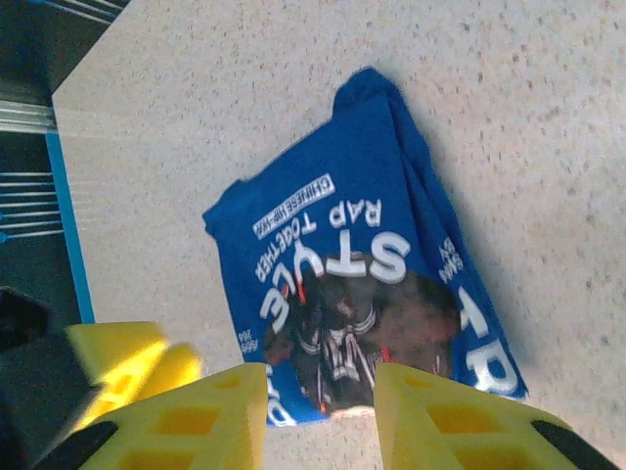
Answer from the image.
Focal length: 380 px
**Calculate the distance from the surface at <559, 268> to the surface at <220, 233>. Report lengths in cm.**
27.0cm.

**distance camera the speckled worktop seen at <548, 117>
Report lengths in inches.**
8.3in.

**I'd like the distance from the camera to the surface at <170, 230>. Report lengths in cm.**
46.8cm.

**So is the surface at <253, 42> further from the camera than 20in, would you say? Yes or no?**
No.

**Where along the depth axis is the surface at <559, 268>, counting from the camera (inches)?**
8.5in.

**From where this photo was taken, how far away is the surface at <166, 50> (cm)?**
42.7cm.

